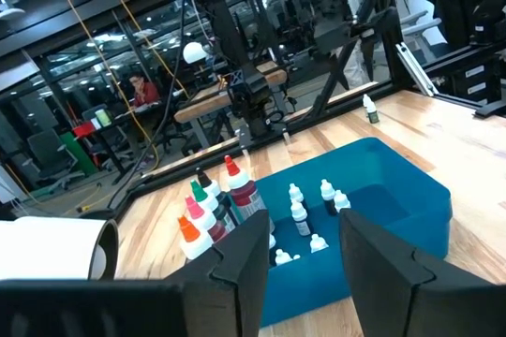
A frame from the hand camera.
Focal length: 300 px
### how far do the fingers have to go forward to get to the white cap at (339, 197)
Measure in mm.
254 mm.

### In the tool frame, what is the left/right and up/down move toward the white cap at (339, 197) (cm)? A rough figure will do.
7 cm to the right, 11 cm down.

